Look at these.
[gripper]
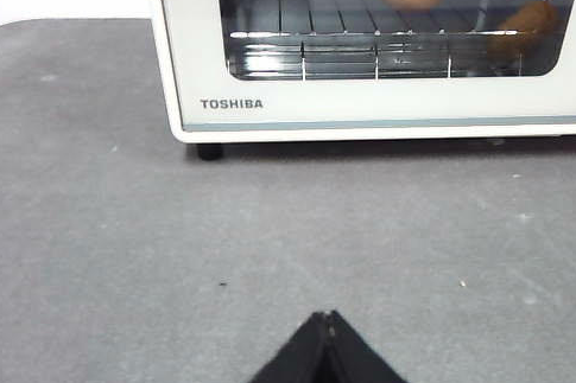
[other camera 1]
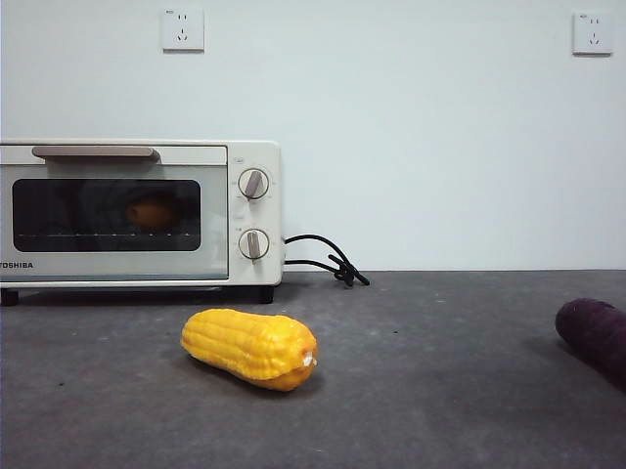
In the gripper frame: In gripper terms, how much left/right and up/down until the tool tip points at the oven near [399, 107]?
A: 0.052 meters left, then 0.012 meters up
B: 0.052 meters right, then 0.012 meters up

B: 0.052 meters right, then 0.012 meters up

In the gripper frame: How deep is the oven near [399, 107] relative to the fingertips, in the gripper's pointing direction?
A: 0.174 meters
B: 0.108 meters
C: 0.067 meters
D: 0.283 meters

D: 0.283 meters

